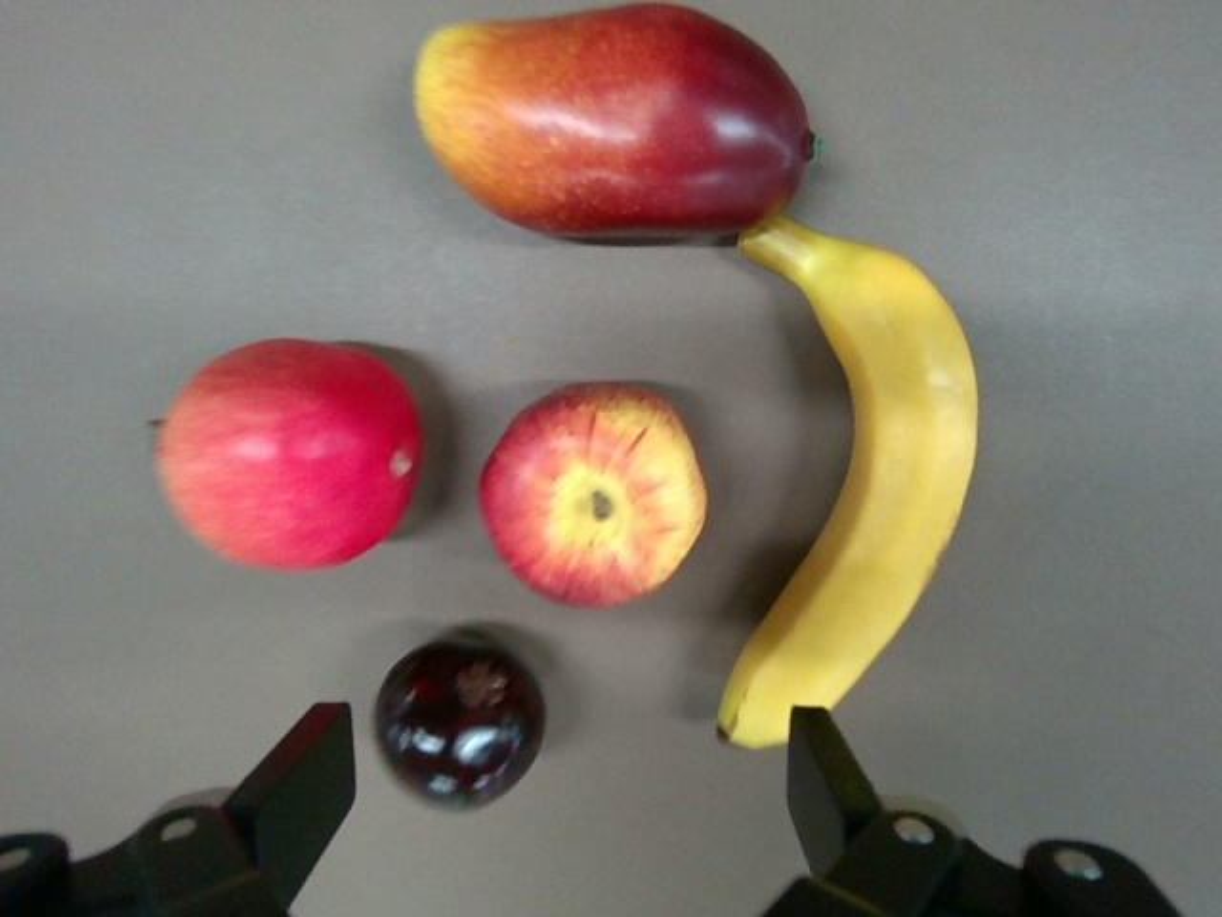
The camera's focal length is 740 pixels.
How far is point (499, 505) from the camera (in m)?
0.222
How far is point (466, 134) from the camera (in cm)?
21.4
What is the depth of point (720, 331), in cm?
27.0
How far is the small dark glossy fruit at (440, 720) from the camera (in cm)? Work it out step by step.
Physical size ≈ 5.9 cm
Edge pixels: (374, 714), (543, 731)
Size in the image = √((543 - 374)² + (731 - 714)²) = 170 px
Distance from the camera = focal length · physical size / size in the image = 740 · 5.9 / 170 = 25.7 cm
